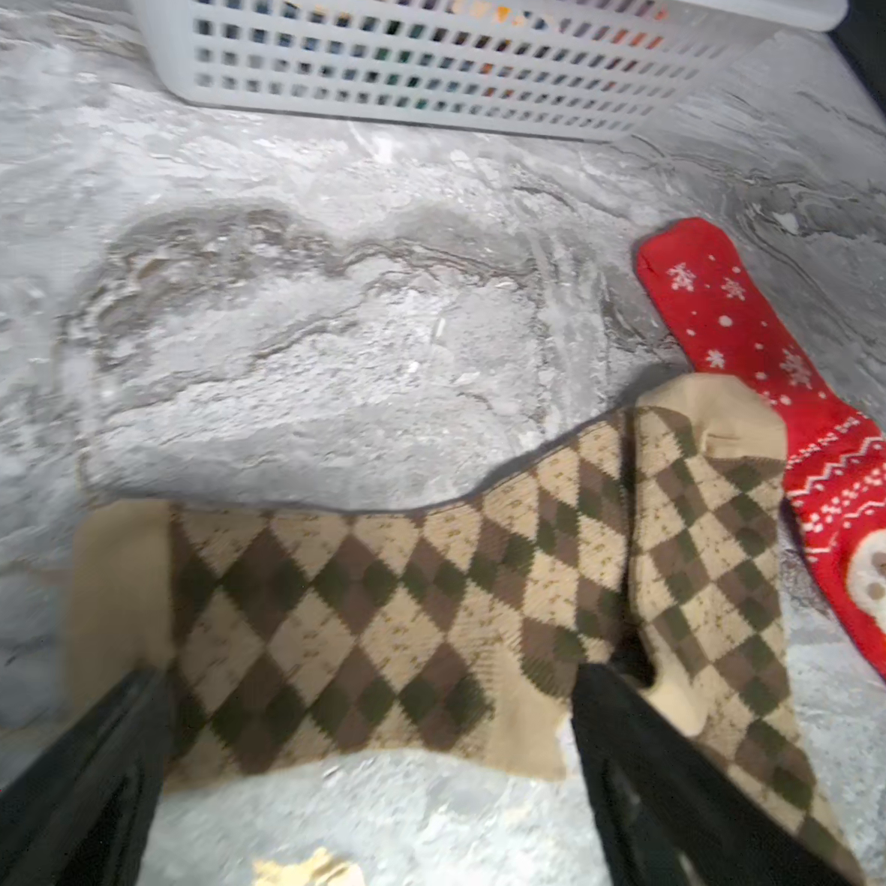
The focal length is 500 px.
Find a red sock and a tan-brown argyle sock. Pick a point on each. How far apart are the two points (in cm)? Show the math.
Red sock: pixel (883, 575), depth: about 24.5 cm
Tan-brown argyle sock: pixel (363, 631), depth: about 17.7 cm
Gap in the image plane: about 25.2 cm
Depth gap = 24.5 - 17.7 = 6.8 cm
Distance = sqrt(gap in the image plane^2 + depth gap^2) = sqrt(25.2^2 + 6.8^2) = 26.1 cm
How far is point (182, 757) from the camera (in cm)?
15.2
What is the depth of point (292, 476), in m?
0.19
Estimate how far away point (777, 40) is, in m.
0.45
